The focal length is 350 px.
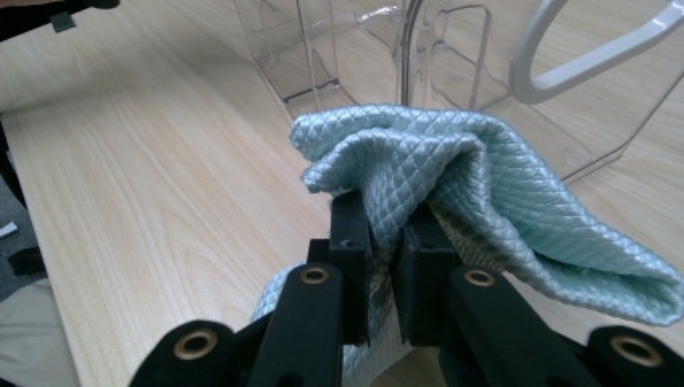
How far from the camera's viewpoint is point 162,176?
9.29 inches

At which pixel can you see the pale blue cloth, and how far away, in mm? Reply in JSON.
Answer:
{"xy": [484, 186], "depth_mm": 86}

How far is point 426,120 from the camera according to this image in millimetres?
86

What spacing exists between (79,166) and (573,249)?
0.978 ft

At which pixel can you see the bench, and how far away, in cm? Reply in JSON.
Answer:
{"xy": [160, 176], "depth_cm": 23.6}

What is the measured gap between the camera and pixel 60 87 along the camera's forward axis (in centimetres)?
31.8

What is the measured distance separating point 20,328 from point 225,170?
19.1 centimetres

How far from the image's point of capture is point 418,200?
0.087 metres

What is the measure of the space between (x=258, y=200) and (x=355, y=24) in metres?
0.207

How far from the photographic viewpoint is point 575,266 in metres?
0.096

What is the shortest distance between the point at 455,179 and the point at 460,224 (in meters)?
0.014

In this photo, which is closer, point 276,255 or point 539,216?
point 539,216

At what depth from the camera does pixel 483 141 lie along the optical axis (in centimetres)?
8.6

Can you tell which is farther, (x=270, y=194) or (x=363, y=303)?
(x=270, y=194)

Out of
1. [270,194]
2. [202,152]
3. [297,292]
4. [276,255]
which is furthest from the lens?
[202,152]

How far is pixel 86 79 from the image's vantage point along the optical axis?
32.2 centimetres

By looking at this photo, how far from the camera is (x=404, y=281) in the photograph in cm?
8.0

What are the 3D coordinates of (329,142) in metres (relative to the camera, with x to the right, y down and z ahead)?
(-0.003, -0.013, 0.092)

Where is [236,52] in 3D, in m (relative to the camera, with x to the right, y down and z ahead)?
(-0.097, -0.130, 0.322)
